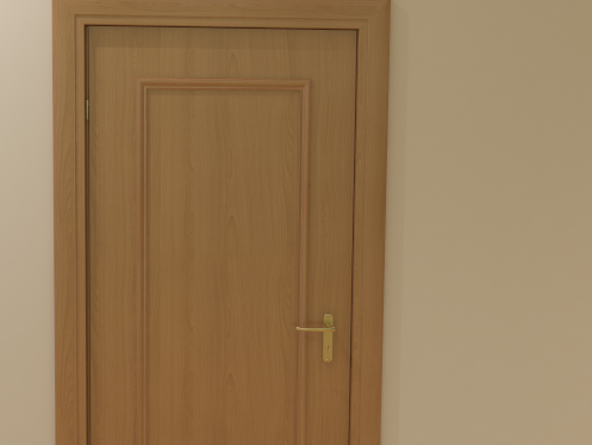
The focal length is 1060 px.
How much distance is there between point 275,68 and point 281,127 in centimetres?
18

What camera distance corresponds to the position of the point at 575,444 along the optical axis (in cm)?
354

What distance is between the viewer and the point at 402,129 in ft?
10.9

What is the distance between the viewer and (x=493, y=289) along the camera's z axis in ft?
11.3

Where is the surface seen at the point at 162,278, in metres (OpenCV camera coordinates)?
(-0.42, 0.17, 3.27)

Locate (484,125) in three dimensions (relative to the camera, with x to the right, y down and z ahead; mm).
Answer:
(591, -304, 3378)

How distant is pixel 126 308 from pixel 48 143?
561 mm

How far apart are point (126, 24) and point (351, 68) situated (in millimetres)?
707

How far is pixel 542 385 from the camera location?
11.5 ft

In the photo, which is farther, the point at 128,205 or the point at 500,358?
the point at 500,358

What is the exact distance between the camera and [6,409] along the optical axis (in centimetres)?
322

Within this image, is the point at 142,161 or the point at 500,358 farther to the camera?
the point at 500,358

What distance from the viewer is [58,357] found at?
3.21m

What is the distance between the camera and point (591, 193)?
3460 mm

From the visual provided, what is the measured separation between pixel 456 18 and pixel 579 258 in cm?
87

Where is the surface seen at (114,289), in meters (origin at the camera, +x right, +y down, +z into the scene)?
(-0.56, 0.21, 3.24)

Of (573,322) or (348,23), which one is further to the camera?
(573,322)

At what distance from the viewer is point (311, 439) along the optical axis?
11.1ft

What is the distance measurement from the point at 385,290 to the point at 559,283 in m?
0.57

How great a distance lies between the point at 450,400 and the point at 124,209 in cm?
122

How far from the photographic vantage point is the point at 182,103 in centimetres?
322
